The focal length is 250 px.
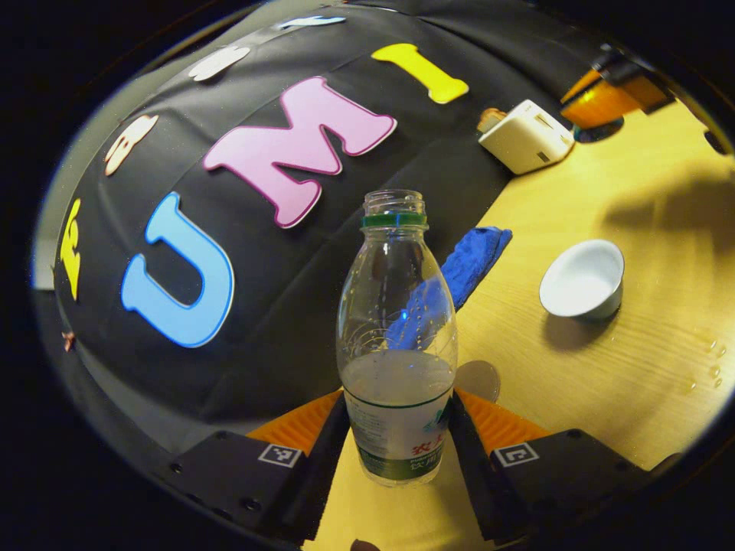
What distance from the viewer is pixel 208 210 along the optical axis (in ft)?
1.368

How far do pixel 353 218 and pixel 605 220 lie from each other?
0.438m

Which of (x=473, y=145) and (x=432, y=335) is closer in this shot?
(x=432, y=335)

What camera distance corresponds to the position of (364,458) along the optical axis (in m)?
0.109

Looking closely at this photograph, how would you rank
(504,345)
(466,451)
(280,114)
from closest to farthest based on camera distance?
(466,451), (504,345), (280,114)

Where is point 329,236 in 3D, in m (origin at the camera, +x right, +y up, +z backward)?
(-0.076, 0.087, -0.479)

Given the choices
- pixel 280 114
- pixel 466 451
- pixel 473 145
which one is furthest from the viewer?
pixel 473 145

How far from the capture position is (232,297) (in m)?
0.457

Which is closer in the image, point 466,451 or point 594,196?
point 466,451

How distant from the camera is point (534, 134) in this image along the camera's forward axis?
0.348 metres

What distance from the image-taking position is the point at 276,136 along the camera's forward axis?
413mm

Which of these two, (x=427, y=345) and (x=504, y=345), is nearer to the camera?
(x=427, y=345)

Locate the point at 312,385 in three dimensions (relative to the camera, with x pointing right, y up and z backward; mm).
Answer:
(-142, -303, -546)

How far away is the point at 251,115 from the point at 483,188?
59.8cm

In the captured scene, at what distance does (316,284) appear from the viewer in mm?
493

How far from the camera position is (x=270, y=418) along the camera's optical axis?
0.545m

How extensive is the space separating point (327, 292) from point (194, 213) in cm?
35.6

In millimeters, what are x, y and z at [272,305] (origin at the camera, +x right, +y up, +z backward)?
(-195, -68, -480)

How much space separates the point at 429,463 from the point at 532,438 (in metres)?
0.071

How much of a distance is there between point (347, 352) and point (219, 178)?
507mm

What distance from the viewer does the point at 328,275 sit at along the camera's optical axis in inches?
19.48

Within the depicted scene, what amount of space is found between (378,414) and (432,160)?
1.840 feet

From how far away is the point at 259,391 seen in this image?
0.518m
